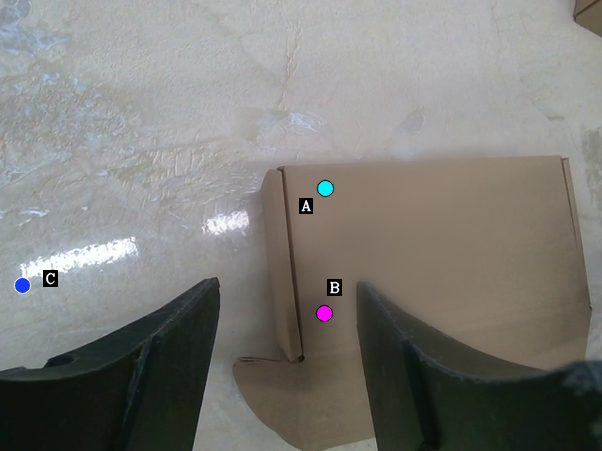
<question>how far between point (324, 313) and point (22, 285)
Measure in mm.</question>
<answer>154</answer>
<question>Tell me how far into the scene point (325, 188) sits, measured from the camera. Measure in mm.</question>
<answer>179</answer>
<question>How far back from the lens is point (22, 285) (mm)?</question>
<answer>186</answer>
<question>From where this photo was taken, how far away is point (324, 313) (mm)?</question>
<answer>172</answer>
